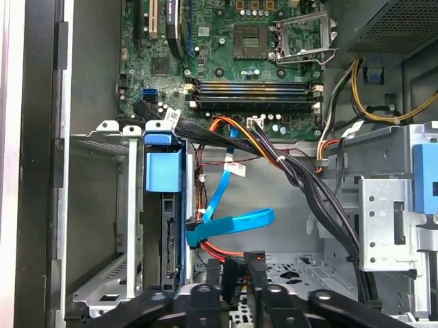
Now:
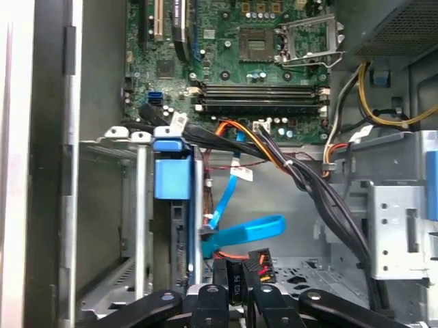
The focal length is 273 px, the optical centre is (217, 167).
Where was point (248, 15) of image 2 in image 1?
[242, 12]
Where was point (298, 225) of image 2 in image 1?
[292, 221]
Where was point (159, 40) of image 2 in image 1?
[154, 38]
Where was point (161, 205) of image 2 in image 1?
[151, 197]
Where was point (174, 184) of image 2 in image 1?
[164, 177]
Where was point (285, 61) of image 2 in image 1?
[279, 58]
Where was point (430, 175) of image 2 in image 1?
[417, 168]
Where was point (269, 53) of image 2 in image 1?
[263, 50]
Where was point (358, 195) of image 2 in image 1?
[351, 191]
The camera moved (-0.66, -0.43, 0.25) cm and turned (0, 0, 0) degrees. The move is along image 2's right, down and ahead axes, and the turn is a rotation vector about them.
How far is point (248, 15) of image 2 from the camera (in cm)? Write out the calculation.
Same point in image 1: (242, 12)
Lens distortion: small
Corrected for the turn = (242, 12) rotated by (0, 0, 0) degrees = (242, 12)
Shift in x = 242 − 248 = -6 px, too small to triangulate
Depth ≈ 32.1 cm
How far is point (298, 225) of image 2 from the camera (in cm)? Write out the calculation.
Same point in image 1: (292, 221)
Lens distortion: small
Corrected for the turn = (292, 221) rotated by (0, 0, 0) degrees = (292, 221)
Shift in x = 292 − 298 = -6 px, too small to triangulate
Depth ≈ 33.6 cm
